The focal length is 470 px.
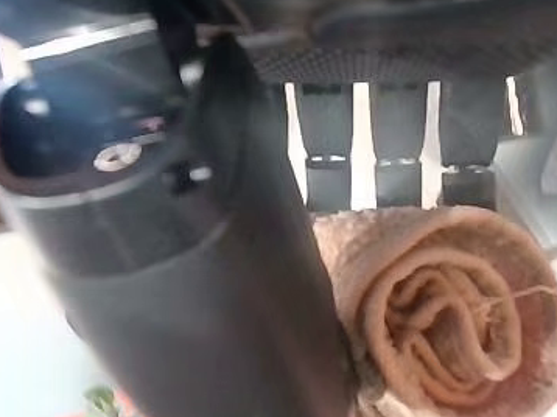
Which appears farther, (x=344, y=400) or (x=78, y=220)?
(x=344, y=400)

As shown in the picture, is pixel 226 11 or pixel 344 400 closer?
pixel 226 11

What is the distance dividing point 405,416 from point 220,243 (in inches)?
2.40

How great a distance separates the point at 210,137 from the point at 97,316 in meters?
0.030

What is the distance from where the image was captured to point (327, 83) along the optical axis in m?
0.090

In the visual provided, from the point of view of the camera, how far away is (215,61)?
2.53 inches

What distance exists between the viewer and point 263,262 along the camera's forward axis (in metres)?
0.069

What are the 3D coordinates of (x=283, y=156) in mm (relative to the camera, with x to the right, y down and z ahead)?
(1, -8, 73)

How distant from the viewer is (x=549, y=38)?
62 mm

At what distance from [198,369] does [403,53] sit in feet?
0.193

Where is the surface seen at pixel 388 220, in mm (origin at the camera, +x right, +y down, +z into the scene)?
(25, 2, 105)

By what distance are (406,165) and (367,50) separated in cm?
8.0

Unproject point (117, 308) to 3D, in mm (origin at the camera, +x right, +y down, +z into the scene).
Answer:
(-21, 13, 67)

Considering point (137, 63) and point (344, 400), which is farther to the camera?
point (344, 400)

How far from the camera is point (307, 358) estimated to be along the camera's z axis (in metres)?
0.082

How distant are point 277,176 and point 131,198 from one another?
22 mm

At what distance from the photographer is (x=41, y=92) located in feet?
0.205

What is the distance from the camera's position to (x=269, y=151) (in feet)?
0.227

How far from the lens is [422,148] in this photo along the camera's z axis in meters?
0.135

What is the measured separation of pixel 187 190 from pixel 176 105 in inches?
0.44

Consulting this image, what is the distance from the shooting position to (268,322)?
0.074 meters
